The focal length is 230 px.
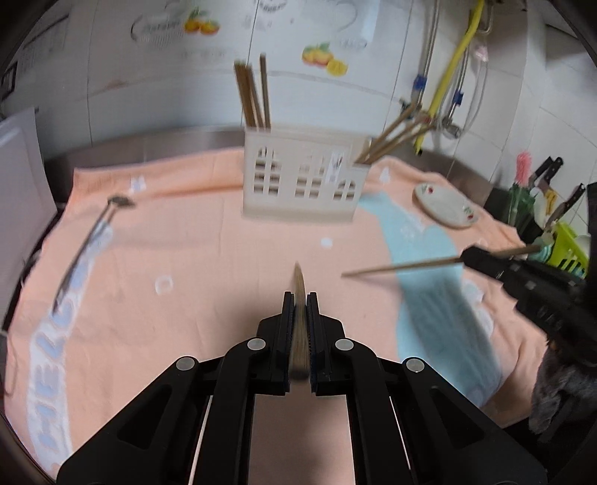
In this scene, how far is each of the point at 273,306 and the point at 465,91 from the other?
29.75 inches

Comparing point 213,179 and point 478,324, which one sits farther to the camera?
point 213,179

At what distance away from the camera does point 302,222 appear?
0.372 meters

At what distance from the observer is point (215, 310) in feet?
0.742

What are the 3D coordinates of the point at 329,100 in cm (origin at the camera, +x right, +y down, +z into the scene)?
(5.9, -29.0, 40.8)

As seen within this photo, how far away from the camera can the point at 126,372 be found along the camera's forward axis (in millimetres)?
145

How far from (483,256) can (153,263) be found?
35.1 centimetres

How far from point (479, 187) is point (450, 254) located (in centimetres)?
33.8

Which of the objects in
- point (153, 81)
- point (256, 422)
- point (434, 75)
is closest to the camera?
point (256, 422)

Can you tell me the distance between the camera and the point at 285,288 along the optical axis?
0.878 ft

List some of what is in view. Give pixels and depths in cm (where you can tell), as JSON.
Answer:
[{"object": "wooden chopstick", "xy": [299, 328], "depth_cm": 12.0}, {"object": "orange towel", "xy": [209, 254], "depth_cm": 28.5}, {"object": "cream utensil holder", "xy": [302, 179], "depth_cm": 32.4}, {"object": "green rack", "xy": [560, 231]}, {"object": "white floral dish", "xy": [446, 205], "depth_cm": 51.9}, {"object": "metal ladle", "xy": [89, 238]}]

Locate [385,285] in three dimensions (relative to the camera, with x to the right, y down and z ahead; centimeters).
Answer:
(11.6, 6.0, 29.6)

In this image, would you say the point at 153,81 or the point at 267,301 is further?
the point at 153,81

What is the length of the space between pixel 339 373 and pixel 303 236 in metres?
0.285

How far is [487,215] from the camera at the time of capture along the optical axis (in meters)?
0.450

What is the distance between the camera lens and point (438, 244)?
1.294 ft

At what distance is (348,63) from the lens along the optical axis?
35.8cm

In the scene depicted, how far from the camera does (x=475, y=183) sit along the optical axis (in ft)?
1.740
